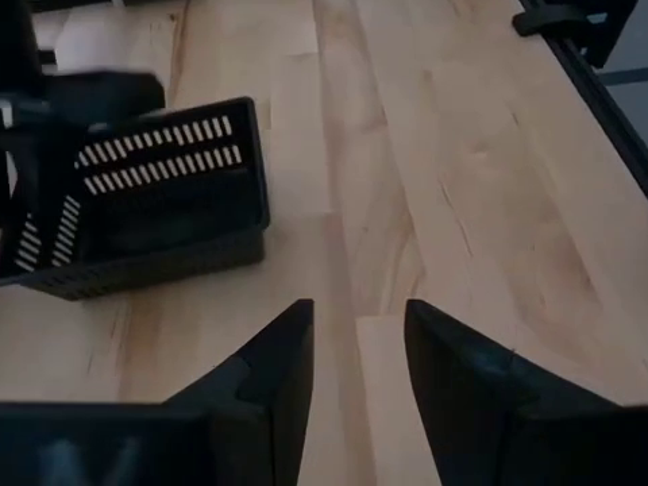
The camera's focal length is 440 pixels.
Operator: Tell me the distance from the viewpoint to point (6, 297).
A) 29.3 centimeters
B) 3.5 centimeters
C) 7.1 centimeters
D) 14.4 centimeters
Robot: A)
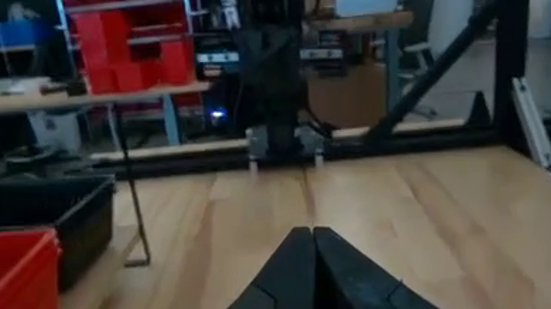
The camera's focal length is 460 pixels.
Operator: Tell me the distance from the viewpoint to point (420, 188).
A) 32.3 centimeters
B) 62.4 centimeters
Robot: B)
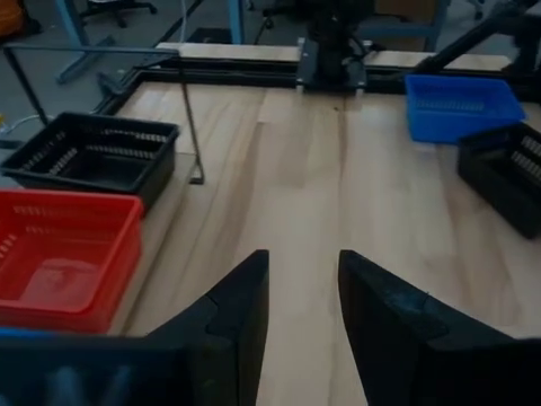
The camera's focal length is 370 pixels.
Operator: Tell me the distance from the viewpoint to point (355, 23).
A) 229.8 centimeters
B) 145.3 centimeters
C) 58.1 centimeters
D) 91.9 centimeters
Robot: C)
